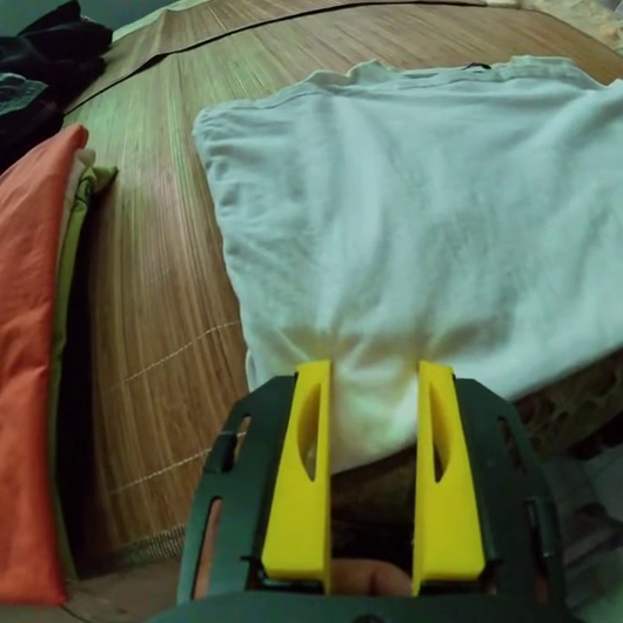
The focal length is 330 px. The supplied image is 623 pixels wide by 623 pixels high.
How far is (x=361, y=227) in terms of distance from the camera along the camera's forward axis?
24.0 cm

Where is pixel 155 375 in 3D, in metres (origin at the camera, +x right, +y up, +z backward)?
(-0.116, -0.043, -0.232)

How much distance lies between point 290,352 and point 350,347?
0.036 m

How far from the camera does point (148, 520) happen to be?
0.604ft

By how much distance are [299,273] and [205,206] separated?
0.463ft

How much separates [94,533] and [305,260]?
25.7 centimetres

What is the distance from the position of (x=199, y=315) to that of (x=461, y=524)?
22.5cm

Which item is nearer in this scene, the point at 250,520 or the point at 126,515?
the point at 250,520

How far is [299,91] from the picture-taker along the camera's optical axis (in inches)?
13.75

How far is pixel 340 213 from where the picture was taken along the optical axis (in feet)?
0.828

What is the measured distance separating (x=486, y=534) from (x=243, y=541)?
5.4 centimetres

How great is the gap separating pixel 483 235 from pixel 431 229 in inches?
1.59

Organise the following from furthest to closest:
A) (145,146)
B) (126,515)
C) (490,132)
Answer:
(145,146), (490,132), (126,515)

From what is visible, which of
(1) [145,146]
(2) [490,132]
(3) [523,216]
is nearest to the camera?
(3) [523,216]

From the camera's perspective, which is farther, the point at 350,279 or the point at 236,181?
the point at 236,181

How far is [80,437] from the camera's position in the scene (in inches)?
8.80

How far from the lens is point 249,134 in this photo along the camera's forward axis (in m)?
0.316

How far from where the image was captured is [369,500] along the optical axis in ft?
0.585

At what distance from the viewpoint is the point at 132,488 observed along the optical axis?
7.74 inches

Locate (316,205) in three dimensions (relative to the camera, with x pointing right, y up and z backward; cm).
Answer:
(0.3, 8.4, -26.1)

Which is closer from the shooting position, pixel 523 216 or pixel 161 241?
pixel 523 216

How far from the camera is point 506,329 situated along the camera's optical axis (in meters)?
0.190

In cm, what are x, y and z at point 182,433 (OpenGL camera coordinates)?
(-8.9, -7.7, -20.7)
